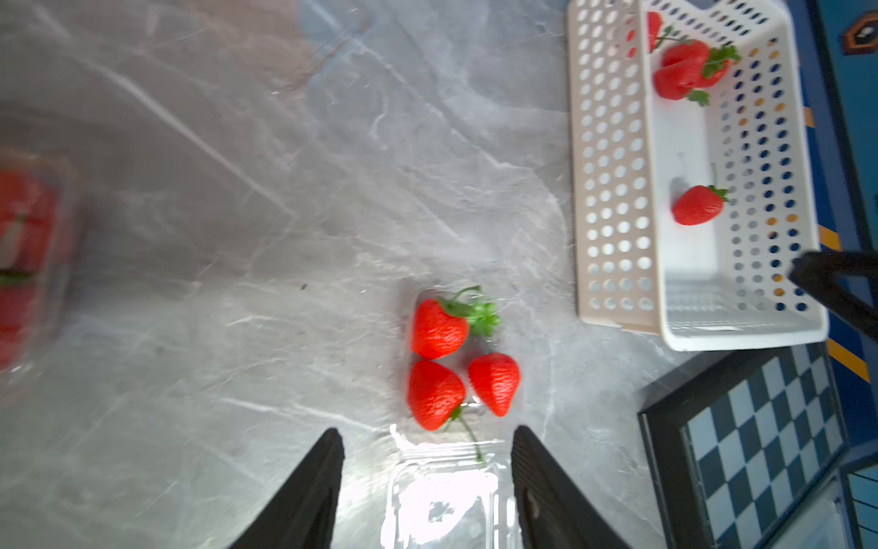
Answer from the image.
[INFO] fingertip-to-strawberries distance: 4.4 inches
